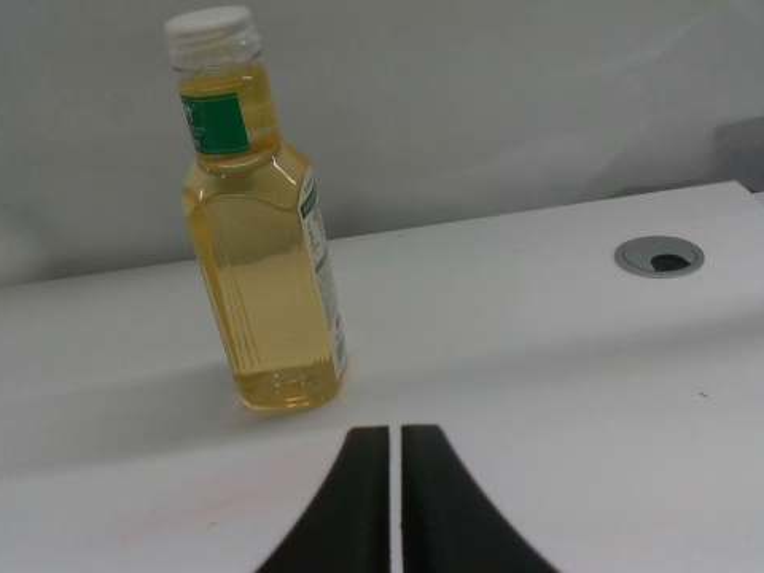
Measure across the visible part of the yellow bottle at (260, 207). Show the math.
Physical span ≈ 6.1 cm
Edge pixels: (188, 222), (316, 197)
Span in the image = √((316 - 188)² + (222 - 197)²) = 130 px
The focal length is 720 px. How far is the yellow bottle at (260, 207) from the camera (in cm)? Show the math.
Distance from the camera = focal length × physical span / span in the image = 720 × 6.1 / 130 = 33.8 cm
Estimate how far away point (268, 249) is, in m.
0.333
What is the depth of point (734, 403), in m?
0.353
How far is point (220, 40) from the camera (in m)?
0.291
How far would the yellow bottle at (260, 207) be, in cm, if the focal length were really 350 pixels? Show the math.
Distance from the camera = focal length × physical span / span in the image = 350 × 6.1 / 130 = 16.4 cm
